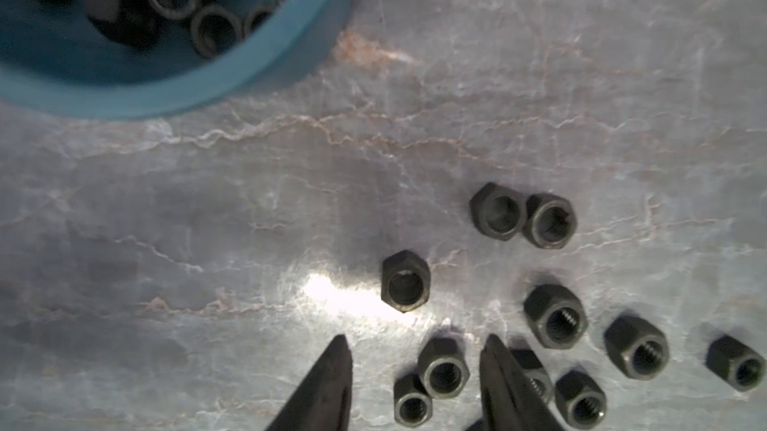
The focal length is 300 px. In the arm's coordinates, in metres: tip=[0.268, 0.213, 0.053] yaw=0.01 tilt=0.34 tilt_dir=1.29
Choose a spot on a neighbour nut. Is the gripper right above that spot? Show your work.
Neighbour nut: pixel (413, 406)
Where the gripper would land: (405, 303)
Error right in the picture ~ 0.004 m
Error up in the picture ~ -0.053 m
Picture right, in the arm's axes = (cos(yaw), sin(yaw)) = (cos(0.01), sin(0.01)) = (1.000, 0.010)
Picture up, in the arm's axes = (-sin(yaw), cos(yaw)) = (-0.010, 1.000)
Move = error right * picture right + error up * picture up = 0.004 * (1.000, 0.010) + (-0.053) * (-0.010, 1.000) = (0.005, -0.053) m
New position = tip + move = (0.268, 0.213) + (0.005, -0.053) = (0.273, 0.160) m
Distance to move = sqrt(0.005**2 + (-0.053)**2) = 0.053 m
Lined up (within 0.02 m)? 0.053 >= 0.02, so no
